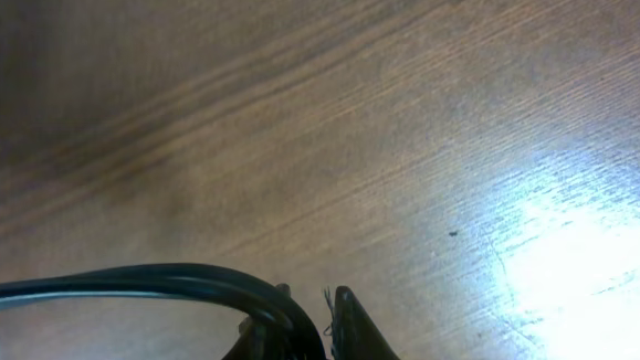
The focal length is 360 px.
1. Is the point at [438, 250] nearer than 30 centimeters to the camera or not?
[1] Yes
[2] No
1
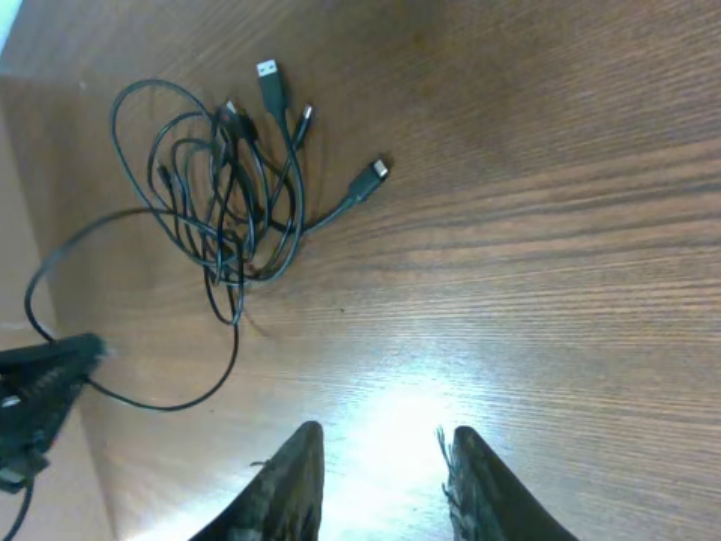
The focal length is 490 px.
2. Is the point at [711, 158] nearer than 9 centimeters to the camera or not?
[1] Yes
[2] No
2
